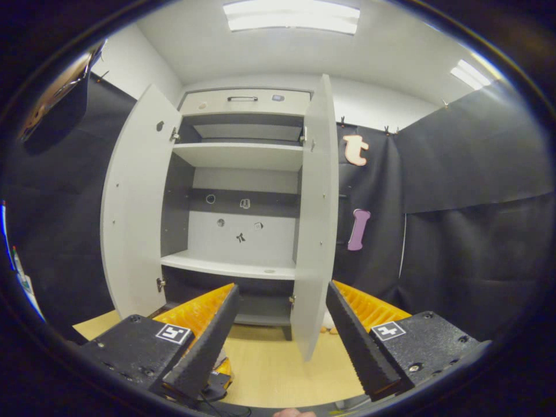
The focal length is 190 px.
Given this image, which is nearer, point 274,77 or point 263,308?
point 263,308

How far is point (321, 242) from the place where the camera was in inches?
13.09

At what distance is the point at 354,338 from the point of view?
73 mm

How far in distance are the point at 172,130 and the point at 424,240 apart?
1450mm

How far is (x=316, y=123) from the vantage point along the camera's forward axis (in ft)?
1.380

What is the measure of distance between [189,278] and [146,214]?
489mm

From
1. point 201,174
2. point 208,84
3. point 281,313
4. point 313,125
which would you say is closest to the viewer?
point 313,125

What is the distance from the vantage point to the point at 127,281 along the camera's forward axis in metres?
0.339

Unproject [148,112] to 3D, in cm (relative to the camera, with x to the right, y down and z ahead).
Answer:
(-36.1, -31.1, 35.8)

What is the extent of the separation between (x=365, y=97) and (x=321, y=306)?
1980mm

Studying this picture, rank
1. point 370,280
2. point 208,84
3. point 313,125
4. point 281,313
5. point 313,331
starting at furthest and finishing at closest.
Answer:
point 208,84 → point 370,280 → point 281,313 → point 313,125 → point 313,331

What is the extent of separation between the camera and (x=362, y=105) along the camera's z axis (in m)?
1.344

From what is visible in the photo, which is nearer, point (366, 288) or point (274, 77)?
point (366, 288)

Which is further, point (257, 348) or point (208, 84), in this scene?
point (208, 84)

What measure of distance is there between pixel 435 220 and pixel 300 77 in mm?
1950

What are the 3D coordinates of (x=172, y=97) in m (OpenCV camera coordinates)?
(-1.135, -1.387, 1.429)

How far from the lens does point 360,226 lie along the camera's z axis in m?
1.106

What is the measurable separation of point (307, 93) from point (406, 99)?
181.1 centimetres

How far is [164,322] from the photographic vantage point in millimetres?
73

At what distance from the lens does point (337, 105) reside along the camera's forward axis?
52.09 inches

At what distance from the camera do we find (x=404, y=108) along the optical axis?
1370mm

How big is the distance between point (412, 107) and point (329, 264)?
7.470 feet

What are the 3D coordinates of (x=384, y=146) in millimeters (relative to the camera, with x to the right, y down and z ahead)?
(808, -540, 1170)
